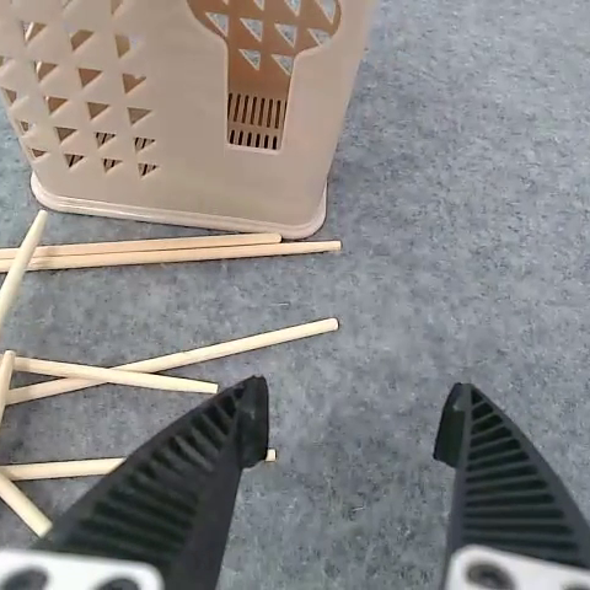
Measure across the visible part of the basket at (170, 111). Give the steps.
Physical size ≈ 13.4 cm
Opposite edges: (10, 119), (344, 119)
Apparent size = 344 − 10 = 334 px
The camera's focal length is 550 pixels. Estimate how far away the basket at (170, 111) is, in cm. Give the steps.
Distance from the camera = focal length × physical size ÷ apparent size = 550 × 13.4 ÷ 334 = 22.1 cm
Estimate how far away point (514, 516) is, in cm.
8.6
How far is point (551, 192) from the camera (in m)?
0.322
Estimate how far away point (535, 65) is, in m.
0.382
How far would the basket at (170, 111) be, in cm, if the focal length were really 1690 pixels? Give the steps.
Distance from the camera = focal length × physical size ÷ apparent size = 1690 × 13.4 ÷ 334 = 67.8 cm
